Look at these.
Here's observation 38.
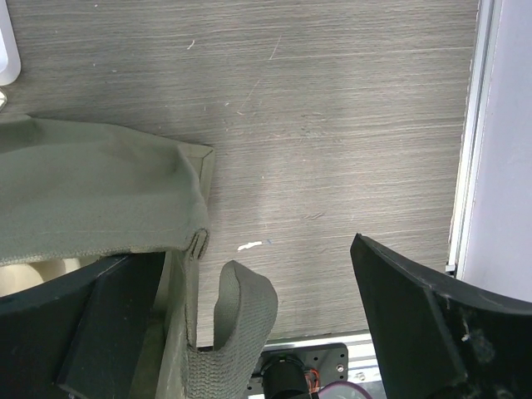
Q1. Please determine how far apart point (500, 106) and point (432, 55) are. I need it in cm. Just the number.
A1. 11.2

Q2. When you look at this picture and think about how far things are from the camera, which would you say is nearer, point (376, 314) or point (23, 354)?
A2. point (23, 354)

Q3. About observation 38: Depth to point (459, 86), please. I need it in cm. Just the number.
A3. 39.6

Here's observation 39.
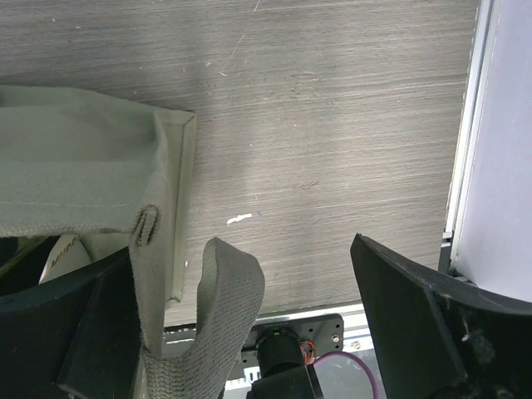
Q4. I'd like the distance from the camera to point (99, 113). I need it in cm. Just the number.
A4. 32.7

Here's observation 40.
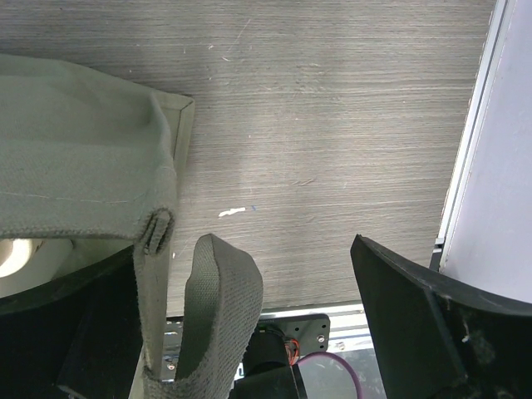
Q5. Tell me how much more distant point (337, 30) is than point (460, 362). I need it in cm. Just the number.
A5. 25.4

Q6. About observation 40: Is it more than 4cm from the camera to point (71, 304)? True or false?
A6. True

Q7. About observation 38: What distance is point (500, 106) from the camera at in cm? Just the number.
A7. 40.4

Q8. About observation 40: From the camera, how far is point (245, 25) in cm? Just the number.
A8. 31.3

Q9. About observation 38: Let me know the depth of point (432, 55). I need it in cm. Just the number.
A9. 38.3

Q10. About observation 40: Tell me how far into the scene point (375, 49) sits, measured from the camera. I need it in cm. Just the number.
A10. 33.8

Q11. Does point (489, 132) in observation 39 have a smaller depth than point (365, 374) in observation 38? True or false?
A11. True

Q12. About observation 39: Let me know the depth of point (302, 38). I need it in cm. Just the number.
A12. 33.9

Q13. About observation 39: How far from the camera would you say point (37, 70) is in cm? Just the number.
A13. 32.1

